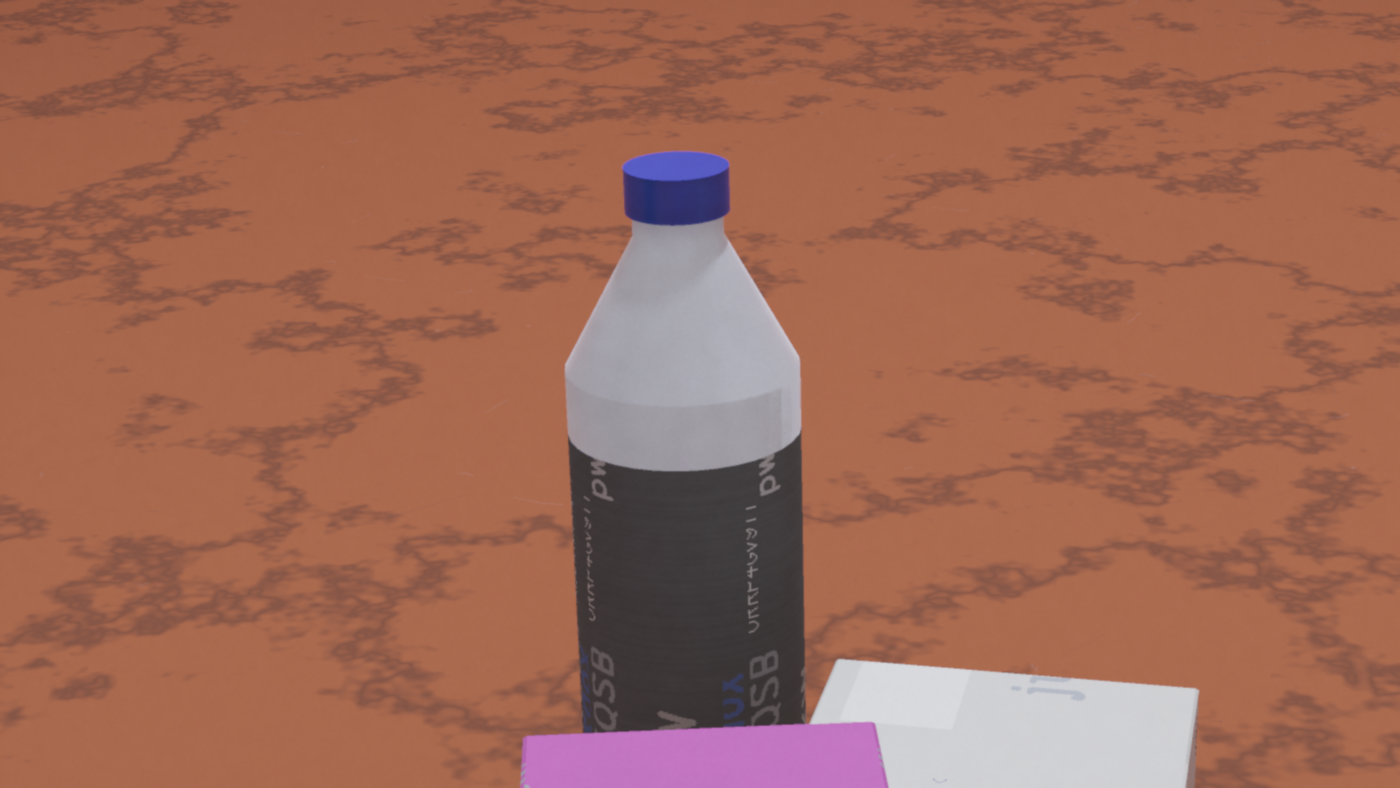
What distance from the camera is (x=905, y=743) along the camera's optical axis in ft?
2.246

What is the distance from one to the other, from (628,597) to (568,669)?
0.439 ft

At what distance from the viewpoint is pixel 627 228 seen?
134.4 cm

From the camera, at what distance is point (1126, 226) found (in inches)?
52.09

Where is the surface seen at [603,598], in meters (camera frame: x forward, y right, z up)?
(0.754, -0.028, -0.059)

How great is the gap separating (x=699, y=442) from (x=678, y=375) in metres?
0.020

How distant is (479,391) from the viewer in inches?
44.34

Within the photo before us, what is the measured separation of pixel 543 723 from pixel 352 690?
0.070 metres

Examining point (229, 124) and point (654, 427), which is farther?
point (229, 124)

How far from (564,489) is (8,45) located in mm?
914

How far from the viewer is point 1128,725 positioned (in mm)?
690

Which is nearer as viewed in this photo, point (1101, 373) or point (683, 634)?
point (683, 634)

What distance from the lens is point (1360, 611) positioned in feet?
2.949

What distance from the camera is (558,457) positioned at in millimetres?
1052

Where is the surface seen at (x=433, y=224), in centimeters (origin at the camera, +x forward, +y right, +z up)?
(136.1, -13.9, 8.8)

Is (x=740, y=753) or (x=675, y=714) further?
(x=675, y=714)

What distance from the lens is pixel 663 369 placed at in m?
0.724
